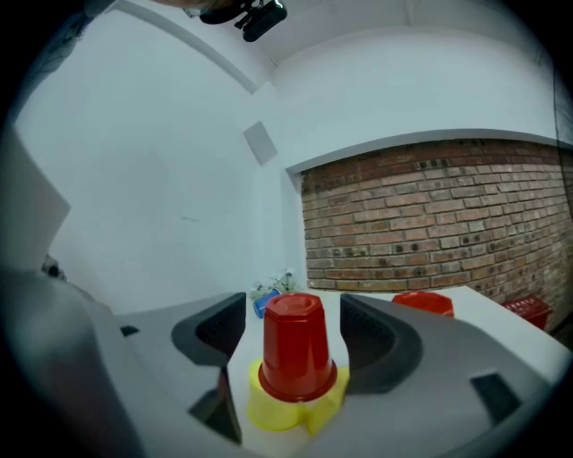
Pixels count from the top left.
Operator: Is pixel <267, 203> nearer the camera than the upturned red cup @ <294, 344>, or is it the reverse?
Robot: The upturned red cup @ <294, 344>
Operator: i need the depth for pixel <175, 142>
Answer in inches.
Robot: Approx. 15.3 inches
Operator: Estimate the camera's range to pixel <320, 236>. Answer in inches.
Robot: Approx. 30.5 inches
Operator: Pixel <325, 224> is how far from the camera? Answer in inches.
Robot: Approx. 30.2 inches
